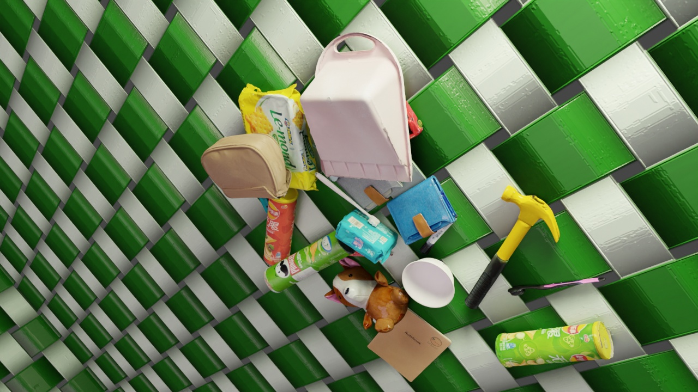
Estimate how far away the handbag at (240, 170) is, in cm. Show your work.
Edge pixels: (202, 166), (286, 166)
True span ~ 18.3 cm
Span in pixels = 286 - 202 = 84 px
Focal length ~ 500 px
Depth = focal length * true span / span in pixels = 500 * 18.3 / 84 = 108.9 cm
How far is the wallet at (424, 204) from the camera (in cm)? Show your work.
Edge pixels: (395, 224), (446, 196)
True span ~ 12.1 cm
Span in pixels = sqrt((446 - 395)**2 + (224 - 196)**2) = 58 px
Depth = focal length * true span / span in pixels = 500 * 12.1 / 58 = 104.3 cm
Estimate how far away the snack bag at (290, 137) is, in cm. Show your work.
Edge pixels: (246, 84), (315, 190)
True span ~ 28.2 cm
Span in pixels = sqrt((315 - 246)**2 + (190 - 84)**2) = 126 px
Depth = focal length * true span / span in pixels = 500 * 28.2 / 126 = 111.9 cm
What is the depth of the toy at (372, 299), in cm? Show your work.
Edge pixels: (339, 261), (405, 314)
True span ~ 19.9 cm
Span in pixels = sqrt((405 - 339)**2 + (314 - 261)**2) = 85 px
Depth = focal length * true span / span in pixels = 500 * 19.9 / 85 = 117.1 cm
